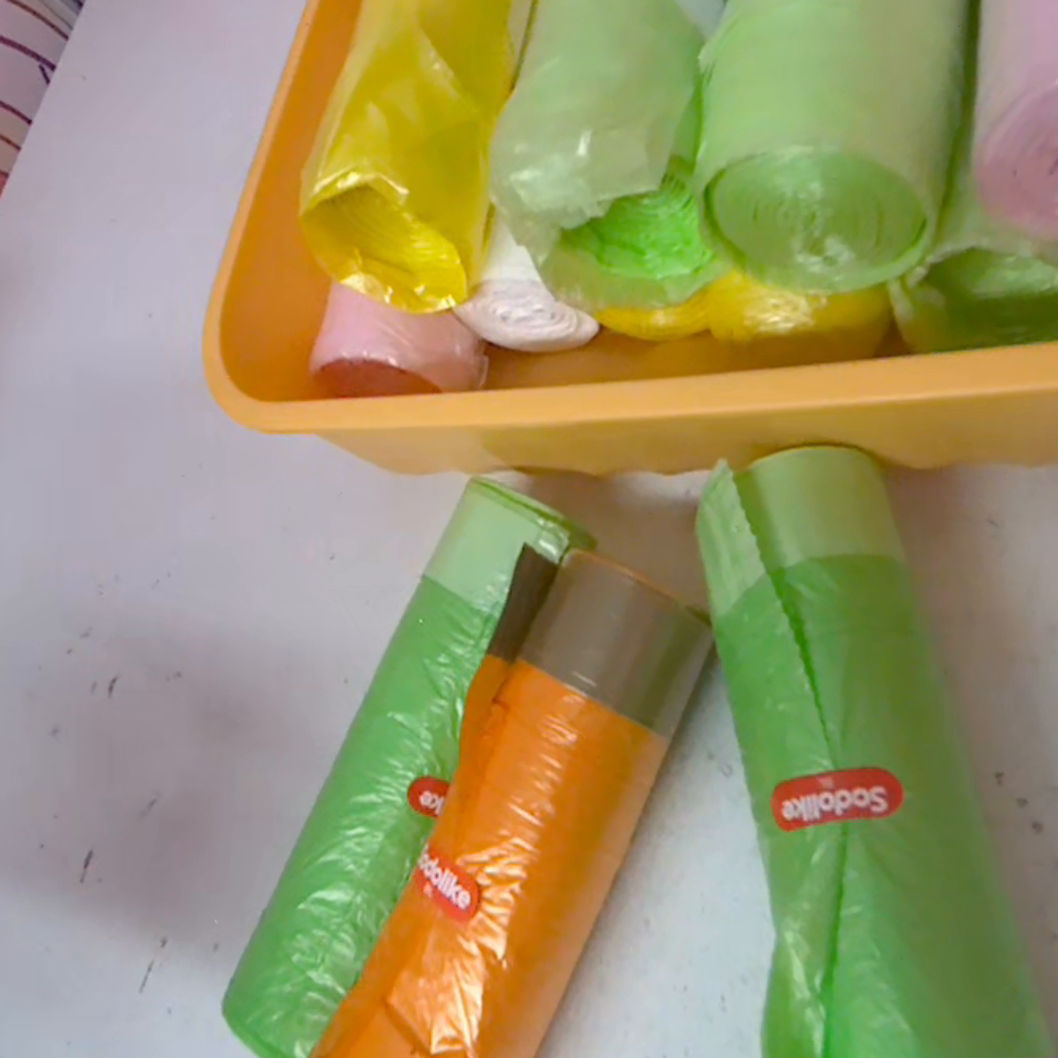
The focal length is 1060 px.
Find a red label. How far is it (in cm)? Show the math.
Pixel: (847, 791)
Endpoints: (773, 806), (901, 787)
Size in pixels = sqrt((901 - 773)^2 + (806 - 787)^2) = 129 px
True size: about 2.4 cm
Distance = focal length * true size / size in pixels = 1060 * 2.4 / 129 = 19.7 cm
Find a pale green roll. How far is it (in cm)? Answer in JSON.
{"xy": [837, 56], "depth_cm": 20.0}
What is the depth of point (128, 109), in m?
0.611
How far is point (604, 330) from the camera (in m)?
0.339
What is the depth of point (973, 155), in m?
0.196
